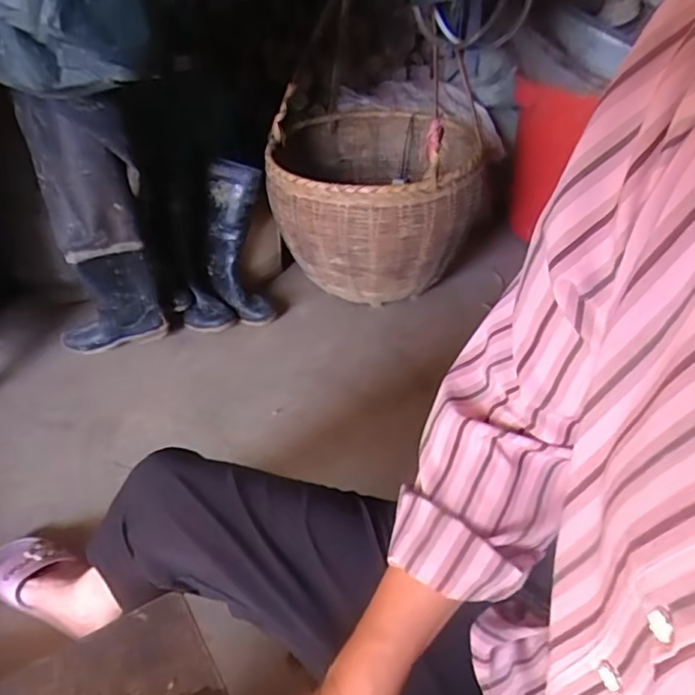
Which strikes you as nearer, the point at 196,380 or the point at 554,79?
the point at 196,380

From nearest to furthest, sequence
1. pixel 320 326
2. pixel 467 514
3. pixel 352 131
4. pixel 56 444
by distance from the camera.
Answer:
1. pixel 467 514
2. pixel 56 444
3. pixel 320 326
4. pixel 352 131

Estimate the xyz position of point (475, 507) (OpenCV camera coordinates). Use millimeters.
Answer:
(83, 104, 364)

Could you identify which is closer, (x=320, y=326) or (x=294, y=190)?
(x=294, y=190)

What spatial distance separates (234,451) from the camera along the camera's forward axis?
1108mm

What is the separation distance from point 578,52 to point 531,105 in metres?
0.566

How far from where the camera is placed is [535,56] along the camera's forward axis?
5.634 feet

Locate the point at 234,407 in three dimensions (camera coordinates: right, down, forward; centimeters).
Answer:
(-25.0, 13.1, 123.4)

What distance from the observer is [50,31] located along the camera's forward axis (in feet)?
2.498

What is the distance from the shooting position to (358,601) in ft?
1.482

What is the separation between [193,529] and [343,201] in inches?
35.64

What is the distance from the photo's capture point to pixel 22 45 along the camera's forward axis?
2.971 ft

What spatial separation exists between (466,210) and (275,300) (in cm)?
56.0

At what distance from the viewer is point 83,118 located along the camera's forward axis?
3.343 ft

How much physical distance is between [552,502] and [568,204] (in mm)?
197

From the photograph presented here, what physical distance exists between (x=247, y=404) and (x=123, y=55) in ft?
2.327

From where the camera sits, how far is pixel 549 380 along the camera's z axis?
324mm

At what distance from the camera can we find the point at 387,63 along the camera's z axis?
2.070 metres

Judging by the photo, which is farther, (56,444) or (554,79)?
(554,79)

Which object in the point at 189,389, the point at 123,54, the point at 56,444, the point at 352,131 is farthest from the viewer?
the point at 352,131

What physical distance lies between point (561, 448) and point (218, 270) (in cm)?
126.4

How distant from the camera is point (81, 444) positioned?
3.756ft

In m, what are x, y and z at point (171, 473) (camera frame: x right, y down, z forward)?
(-0.162, 0.116, 0.515)
